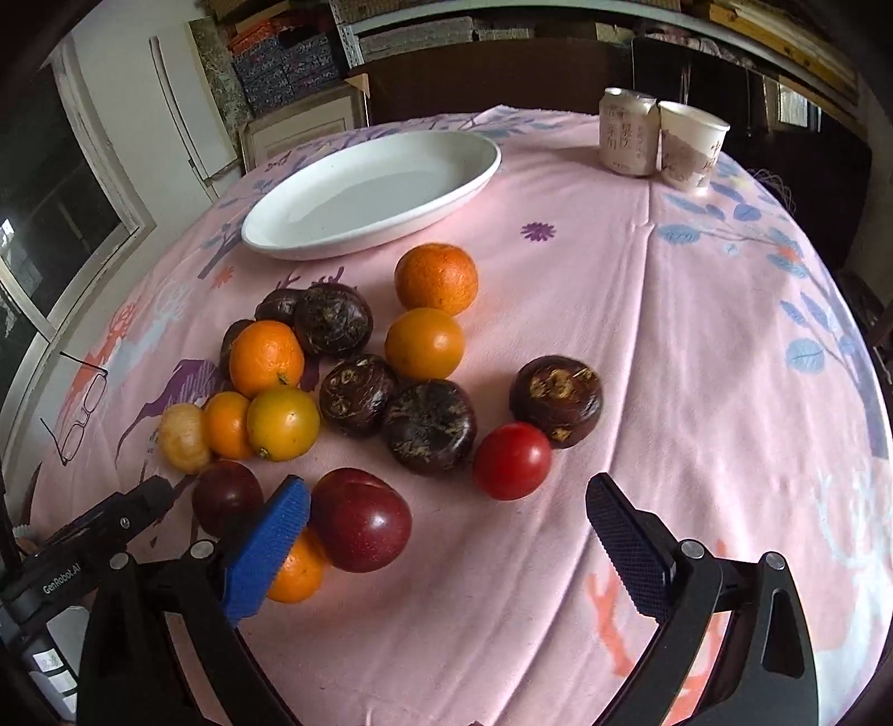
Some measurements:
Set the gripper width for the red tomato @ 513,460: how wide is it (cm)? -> approx. 3 centimetres
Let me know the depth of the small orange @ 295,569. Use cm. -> approx. 11 centimetres
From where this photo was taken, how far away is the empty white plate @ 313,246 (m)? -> approx. 0.21 metres
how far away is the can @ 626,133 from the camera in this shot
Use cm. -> approx. 23 centimetres
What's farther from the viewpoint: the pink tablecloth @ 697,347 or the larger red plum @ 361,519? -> the pink tablecloth
